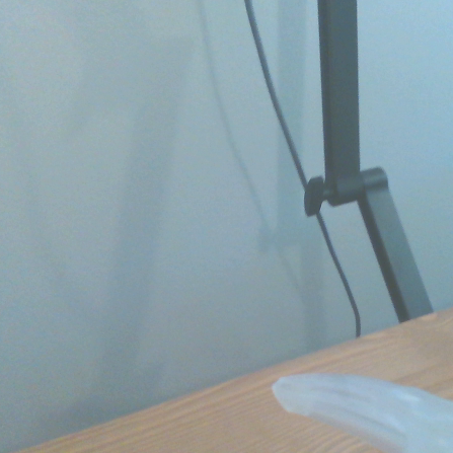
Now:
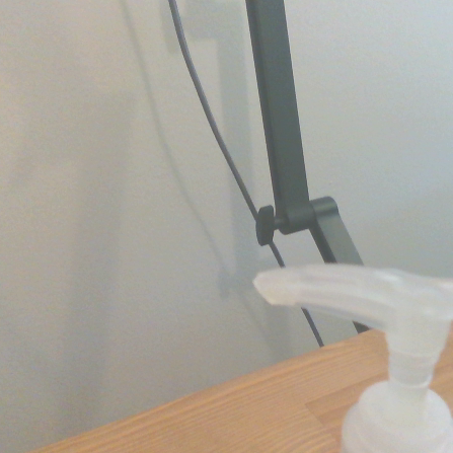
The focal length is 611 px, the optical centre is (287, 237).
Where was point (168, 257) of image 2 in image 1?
[211, 210]
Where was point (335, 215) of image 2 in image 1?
[384, 189]
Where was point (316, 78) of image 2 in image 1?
[374, 33]
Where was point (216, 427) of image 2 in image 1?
[260, 416]
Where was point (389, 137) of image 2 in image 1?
[444, 95]
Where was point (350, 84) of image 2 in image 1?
[409, 40]
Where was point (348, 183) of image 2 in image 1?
[395, 142]
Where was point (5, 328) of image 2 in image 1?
[54, 271]
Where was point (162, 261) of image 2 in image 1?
[205, 214]
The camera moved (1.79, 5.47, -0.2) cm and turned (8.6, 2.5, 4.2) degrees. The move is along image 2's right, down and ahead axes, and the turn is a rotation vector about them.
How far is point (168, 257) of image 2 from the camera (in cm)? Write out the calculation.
Same point in image 1: (211, 210)
Lens distortion: small
With the camera's turn undone = (211, 210) rotated by (-8.6, -2.5, -4.2) degrees = (185, 309)
Parallax in y = 309 - 257 = 52 px
Pixels from centre = 309 - 237 = 72 px
Depth = (focal length * move down - pixels from centre * move ahead) / parallax = (611 * 5.47 - 72 * (-0.2)) / 52 = (3342.17 - (-14.4)) / 52 = 3356.57 / 52 = 64.5 cm
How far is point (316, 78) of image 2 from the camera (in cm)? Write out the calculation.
Same point in image 1: (374, 33)
Lens distortion: small
With the camera's turn undone = (374, 33) rotated by (-8.6, -2.5, -4.2) degrees = (333, 127)
Parallax in y = 127 - 78 = 49 px
Pixels from centre = 127 - 237 = -110 px
Depth = (focal length * move down - pixels from centre * move ahead) / parallax = (611 * 5.47 - (-110) * (-0.2)) / 49 = (3342.17 - 22) / 49 = 3320.17 / 49 = 67.8 cm
